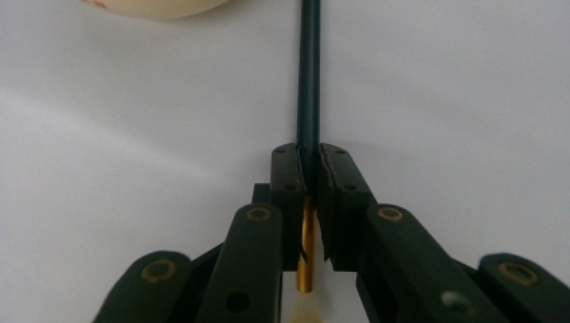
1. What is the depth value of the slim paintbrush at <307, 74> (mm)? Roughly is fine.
102 millimeters
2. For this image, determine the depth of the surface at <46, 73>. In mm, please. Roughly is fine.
106 millimeters
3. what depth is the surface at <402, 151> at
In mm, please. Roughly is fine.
108 millimeters
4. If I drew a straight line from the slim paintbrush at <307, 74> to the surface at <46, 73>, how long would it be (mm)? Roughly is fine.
95 millimeters
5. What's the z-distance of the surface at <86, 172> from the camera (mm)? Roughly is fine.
109 millimeters
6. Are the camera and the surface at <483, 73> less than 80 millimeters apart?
no
